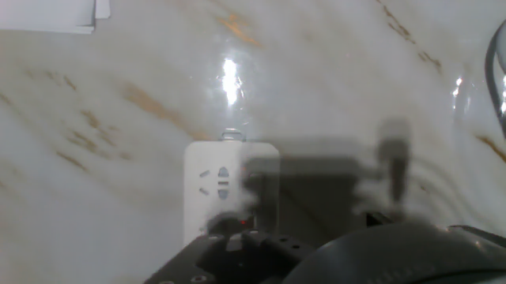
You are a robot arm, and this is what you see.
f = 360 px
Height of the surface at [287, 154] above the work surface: 0 millimeters
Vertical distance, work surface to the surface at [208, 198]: 28 millimeters
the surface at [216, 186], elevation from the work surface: 29 millimeters
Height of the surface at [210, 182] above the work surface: 29 millimeters
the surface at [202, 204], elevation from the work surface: 28 millimeters
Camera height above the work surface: 299 millimeters
